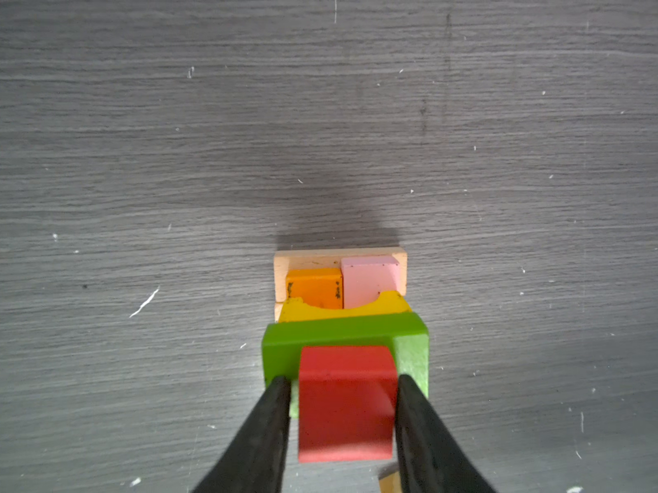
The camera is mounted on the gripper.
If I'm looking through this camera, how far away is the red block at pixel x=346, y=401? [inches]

3.3in

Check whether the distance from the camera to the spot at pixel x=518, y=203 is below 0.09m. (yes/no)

no

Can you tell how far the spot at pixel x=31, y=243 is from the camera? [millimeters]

158mm

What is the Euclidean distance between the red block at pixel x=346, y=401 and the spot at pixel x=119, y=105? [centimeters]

17.2cm

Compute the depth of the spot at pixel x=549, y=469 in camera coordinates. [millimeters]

209mm

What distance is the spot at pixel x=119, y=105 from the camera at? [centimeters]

14.6cm

